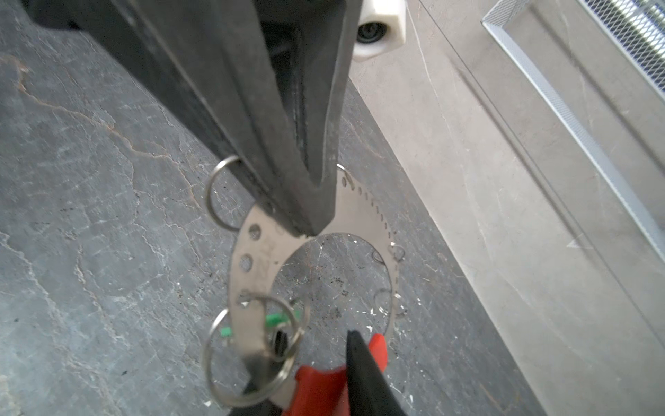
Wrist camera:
From the camera's viewpoint, is the point at (305, 382) closer in than the point at (115, 173)? (Y/N) Y
How far off is the point at (399, 401) from whoever took this picture? Approximately 341 millimeters.
Measure how much further back the point at (464, 215) is relative to the point at (217, 375). by 338 millimeters
I want to know how far the point at (405, 207) is from the camera. The depth is 561 millimeters.
Depth estimate for the point at (406, 299), please. About 434 millimeters.
